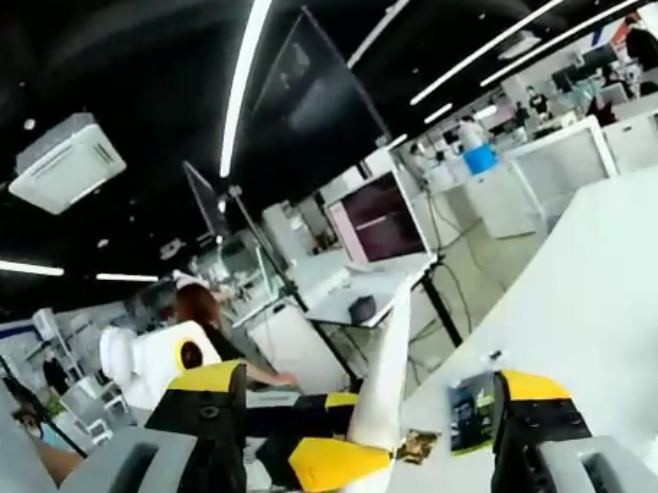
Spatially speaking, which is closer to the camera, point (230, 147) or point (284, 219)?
point (230, 147)

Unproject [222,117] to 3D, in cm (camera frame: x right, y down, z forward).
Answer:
(-117.3, -136.1, 294.4)

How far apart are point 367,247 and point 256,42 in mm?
1850

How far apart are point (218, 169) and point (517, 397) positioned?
4.299 meters

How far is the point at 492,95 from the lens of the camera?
14.896ft

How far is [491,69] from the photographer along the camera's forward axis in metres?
4.189

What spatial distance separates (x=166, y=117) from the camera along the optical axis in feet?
7.999

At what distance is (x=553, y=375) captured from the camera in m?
0.310

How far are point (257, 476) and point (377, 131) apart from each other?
550 mm

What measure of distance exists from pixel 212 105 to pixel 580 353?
3.205 meters

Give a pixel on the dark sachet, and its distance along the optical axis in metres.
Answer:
(468, 411), 0.359 metres

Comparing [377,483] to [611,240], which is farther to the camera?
[611,240]

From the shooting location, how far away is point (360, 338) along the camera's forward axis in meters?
2.229

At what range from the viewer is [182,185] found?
375.9cm

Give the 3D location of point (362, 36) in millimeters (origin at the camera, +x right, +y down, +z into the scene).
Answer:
(305, -2257, 2716)

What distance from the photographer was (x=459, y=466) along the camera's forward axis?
0.279m

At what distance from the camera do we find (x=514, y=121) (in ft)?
14.210

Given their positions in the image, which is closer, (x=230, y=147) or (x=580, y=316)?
(x=580, y=316)

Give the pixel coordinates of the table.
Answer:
(634, 289)
